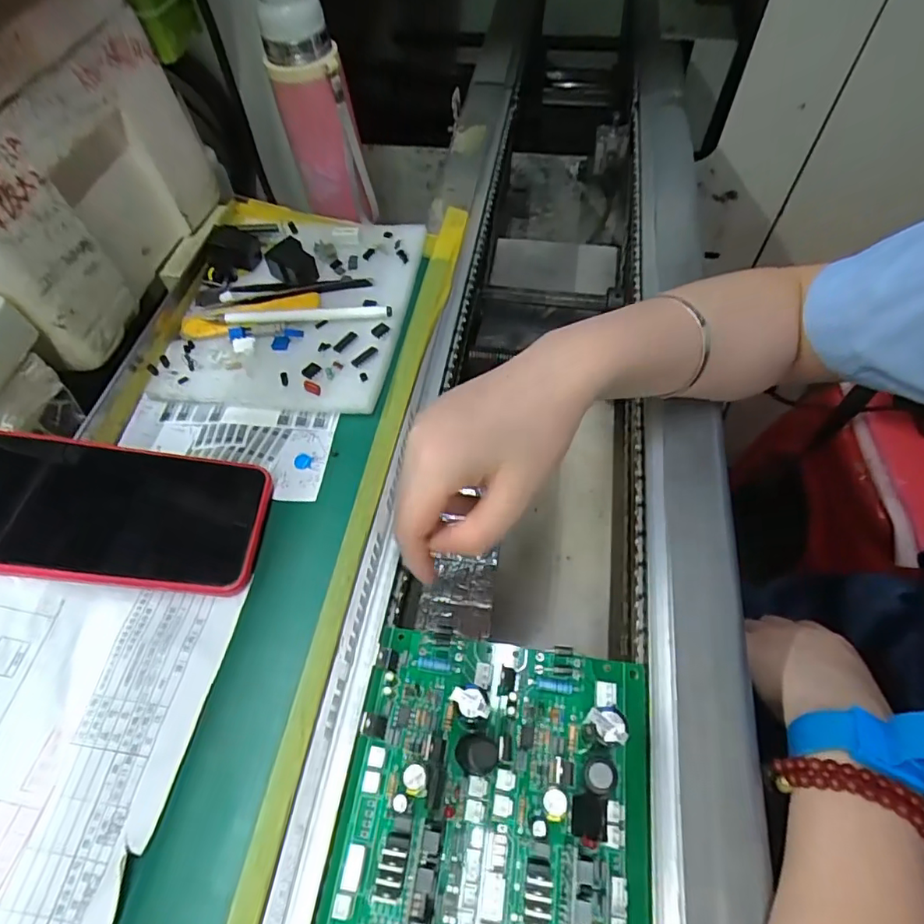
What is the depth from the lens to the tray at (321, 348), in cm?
38.9
